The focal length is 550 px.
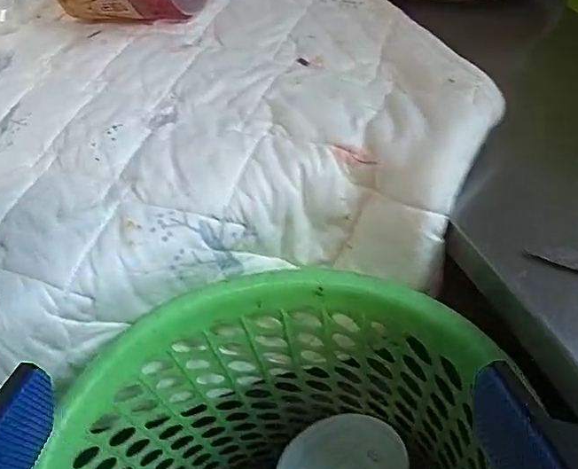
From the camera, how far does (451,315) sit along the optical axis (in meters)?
0.27

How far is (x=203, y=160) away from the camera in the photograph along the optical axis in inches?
12.05

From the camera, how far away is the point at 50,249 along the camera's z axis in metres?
0.29

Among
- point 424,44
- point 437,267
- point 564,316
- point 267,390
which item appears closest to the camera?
point 564,316

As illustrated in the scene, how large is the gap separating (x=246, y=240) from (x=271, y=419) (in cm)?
17.1

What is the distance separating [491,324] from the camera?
10.87 inches

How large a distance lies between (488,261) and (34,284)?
9.38 inches

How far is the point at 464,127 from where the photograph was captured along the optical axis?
27.2cm

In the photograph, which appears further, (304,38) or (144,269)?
(304,38)

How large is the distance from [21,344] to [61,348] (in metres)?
0.02

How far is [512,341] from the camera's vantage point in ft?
0.85

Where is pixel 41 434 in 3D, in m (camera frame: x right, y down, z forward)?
(-0.052, 0.043, 0.102)

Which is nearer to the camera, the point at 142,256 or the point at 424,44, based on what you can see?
the point at 142,256

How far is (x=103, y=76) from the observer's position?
0.39 m

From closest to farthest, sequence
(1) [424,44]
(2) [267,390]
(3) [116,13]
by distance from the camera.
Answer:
1. (1) [424,44]
2. (2) [267,390]
3. (3) [116,13]

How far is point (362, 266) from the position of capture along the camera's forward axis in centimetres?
30.0

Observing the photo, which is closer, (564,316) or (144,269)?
(564,316)

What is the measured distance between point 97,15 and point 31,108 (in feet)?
0.39

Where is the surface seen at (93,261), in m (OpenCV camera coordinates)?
(-0.106, 0.015, 0.282)

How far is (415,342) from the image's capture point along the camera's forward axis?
293 mm

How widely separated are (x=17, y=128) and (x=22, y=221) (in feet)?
0.35

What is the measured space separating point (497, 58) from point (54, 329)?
0.33m

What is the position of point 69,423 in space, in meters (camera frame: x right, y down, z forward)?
(-0.117, 0.103, 0.266)
